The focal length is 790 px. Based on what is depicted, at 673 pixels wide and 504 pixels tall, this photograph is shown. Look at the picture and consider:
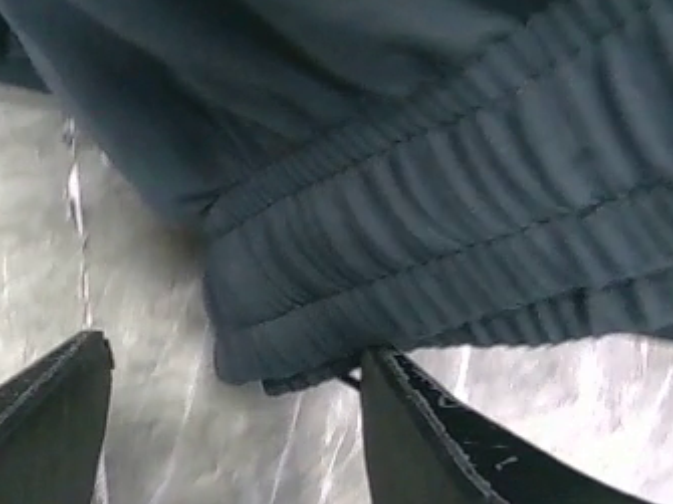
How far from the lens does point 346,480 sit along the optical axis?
211 millimetres

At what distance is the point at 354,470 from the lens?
21.3 cm

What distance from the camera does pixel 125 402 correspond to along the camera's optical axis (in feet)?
0.60

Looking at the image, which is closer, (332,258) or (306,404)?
(332,258)

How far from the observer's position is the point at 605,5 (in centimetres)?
8.9

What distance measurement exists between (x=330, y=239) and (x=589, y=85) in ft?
0.16

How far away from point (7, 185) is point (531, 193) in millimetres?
125

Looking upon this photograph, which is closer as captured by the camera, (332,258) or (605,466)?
(332,258)

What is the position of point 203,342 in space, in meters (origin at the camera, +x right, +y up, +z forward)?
(-0.034, -0.023, 0.196)

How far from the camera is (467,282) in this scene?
0.378 feet

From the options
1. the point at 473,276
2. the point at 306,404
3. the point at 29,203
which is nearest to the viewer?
the point at 473,276

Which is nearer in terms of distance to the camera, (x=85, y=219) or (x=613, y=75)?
(x=613, y=75)

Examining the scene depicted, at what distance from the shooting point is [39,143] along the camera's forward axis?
181mm

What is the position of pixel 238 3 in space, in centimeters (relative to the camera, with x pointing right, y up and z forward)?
(-1.4, 3.4, 10.7)

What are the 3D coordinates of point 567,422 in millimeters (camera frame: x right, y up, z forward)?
(73, -54, 257)

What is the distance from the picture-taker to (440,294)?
11.9 centimetres

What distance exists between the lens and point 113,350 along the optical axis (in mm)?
183

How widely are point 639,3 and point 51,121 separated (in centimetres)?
14.0

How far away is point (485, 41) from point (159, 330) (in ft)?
0.39

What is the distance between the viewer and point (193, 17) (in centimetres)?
11.1

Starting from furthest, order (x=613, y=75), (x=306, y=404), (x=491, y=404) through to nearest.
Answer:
(x=491, y=404), (x=306, y=404), (x=613, y=75)

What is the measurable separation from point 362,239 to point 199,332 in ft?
0.28

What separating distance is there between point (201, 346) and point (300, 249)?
73 mm
